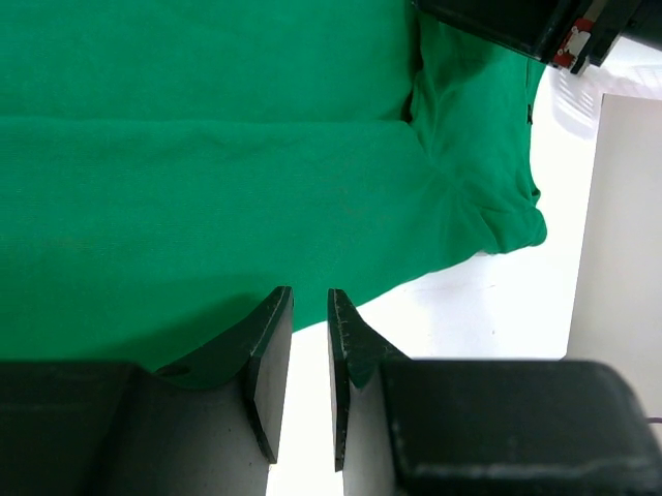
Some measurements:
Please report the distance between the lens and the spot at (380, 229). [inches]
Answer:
around 9.4 inches
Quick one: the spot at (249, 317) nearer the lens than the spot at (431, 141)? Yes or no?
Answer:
yes
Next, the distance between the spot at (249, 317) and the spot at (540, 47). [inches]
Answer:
around 7.7 inches
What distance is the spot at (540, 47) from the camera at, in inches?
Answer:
around 7.8 inches
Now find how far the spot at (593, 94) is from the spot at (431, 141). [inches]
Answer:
around 17.2 inches
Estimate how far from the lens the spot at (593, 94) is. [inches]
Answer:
around 21.6 inches
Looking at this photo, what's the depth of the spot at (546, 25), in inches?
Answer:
around 7.6 inches
